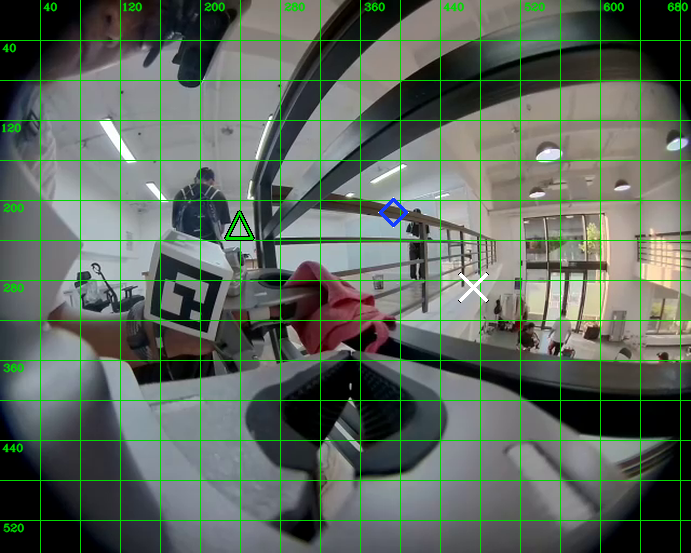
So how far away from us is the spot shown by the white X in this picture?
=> 2.15 meters
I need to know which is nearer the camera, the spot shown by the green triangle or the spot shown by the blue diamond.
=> the spot shown by the blue diamond
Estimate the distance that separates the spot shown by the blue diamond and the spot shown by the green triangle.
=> 5.80 meters
